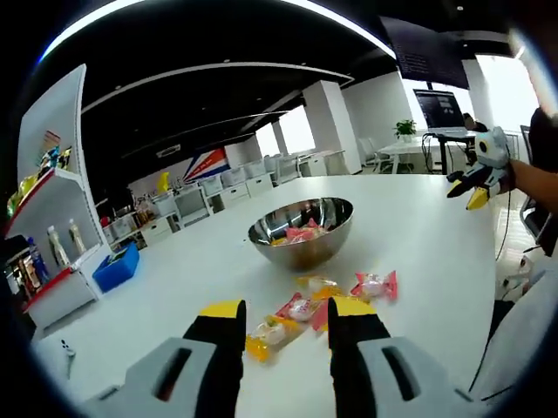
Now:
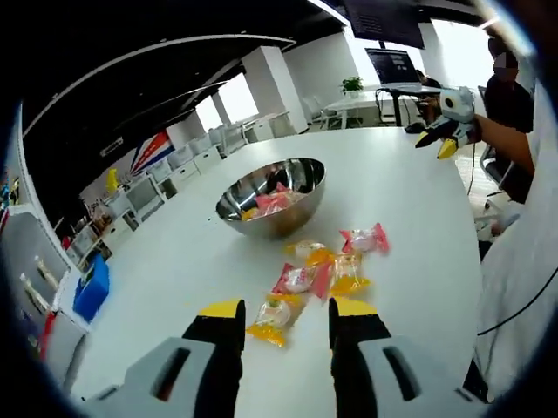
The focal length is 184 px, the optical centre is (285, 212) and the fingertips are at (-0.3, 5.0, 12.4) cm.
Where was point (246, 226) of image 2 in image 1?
[271, 252]
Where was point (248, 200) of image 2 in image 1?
[278, 229]
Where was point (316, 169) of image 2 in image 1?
[347, 210]
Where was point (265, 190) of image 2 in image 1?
[298, 223]
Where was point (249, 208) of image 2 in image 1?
[279, 237]
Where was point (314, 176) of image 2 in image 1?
[344, 217]
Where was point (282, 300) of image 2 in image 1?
[280, 323]
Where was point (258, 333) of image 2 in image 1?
[251, 347]
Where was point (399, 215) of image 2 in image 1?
[419, 266]
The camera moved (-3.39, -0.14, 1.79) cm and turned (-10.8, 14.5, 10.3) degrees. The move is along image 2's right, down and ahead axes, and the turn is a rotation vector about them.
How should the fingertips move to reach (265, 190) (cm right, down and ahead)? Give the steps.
Match in image 1: (298, 223)
Lens distortion: small
With the camera's turn undone = (298, 223) rotated by (10.8, -14.5, -10.3) degrees = (250, 190)
Shift in x = 250 - 265 = -15 px
Pixels from centre = 250 - 285 = -35 px
Depth = (focal length * move right - pixels from centre * move ahead) / shift = (184 * (-3.39) - (-35) * 1.79) / (-15) = (-623.76 - (-62.65)) / (-15) = -561.11 / (-15) = 37.4 cm
Right of the camera = (x - centre x) * depth / focal length = (265 - 285) * 37.4 / 184 = -4.1 cm
Down from the camera = (y - centre y) * depth / focal length = (190 - 212) * 37.4 / 184 = -4.5 cm
Offset = (right, down, depth) - fingertips = (-4.1, -4.5, 37.4) - (-0.3, 5.0, 12.4) = (-3.8, -9.5, 25.0) cm
Between the fingers? no
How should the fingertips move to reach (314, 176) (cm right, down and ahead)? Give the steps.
Match in image 1: (344, 217)
Lens distortion: too large to triangulate
Depth ~ 33.1 cm
Right of the camera = (x - centre x) * depth / focal length = (314 - 285) * 33.1 / 184 = 5.2 cm
Down from the camera = (y - centre y) * depth / focal length = (176 - 212) * 33.1 / 184 = -6.5 cm
Offset = (right, down, depth) - fingertips = (5.2, -6.5, 33.1) - (-0.3, 5.0, 12.4) = (5.5, -11.5, 20.7) cm
Between the fingers? no
